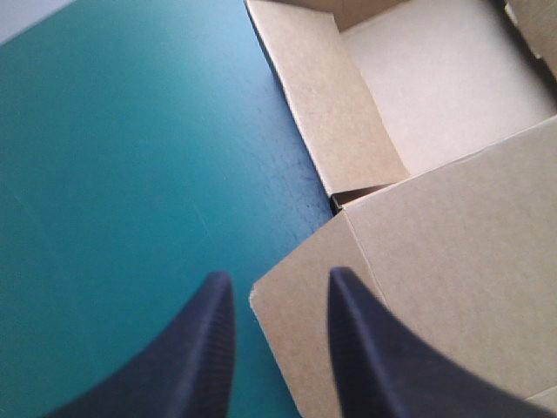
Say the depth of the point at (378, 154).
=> Approximately 0.374 metres.
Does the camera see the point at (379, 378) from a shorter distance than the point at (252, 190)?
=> Yes.
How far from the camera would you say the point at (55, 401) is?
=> Approximately 0.419 metres.
